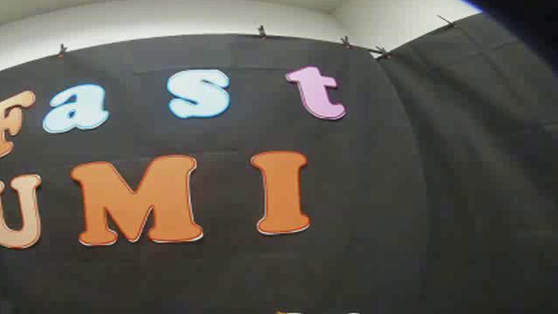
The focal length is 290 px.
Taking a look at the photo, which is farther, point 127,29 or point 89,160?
point 127,29

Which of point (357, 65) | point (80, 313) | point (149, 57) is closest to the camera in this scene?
point (80, 313)

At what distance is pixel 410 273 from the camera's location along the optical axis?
0.954 meters

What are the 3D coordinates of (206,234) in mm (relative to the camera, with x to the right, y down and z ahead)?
(-211, 259, 791)

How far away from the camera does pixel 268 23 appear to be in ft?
3.945

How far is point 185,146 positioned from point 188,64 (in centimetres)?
34.7

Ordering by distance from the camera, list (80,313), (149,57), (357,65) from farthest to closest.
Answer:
(357,65) > (149,57) > (80,313)

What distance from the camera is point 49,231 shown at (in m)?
0.659

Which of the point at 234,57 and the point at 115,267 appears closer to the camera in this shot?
the point at 115,267

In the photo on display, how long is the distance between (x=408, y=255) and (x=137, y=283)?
98.1 centimetres

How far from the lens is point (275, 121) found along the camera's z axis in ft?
3.093

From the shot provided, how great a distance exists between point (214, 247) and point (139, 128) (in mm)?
482

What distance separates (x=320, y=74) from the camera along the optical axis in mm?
1069

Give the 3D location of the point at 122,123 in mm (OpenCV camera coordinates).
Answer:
(-476, -144, 803)

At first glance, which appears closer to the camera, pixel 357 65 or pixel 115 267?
pixel 115 267

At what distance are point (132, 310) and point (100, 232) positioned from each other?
1.018 feet

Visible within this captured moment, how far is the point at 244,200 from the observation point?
0.848 meters

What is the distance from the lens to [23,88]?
73.9 cm

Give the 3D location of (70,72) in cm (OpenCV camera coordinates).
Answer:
(-70.1, -41.0, 80.2)

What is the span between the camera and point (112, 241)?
70.6cm

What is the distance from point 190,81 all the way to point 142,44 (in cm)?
27.2

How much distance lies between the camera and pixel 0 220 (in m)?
0.613

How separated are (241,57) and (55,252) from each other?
100.7 centimetres
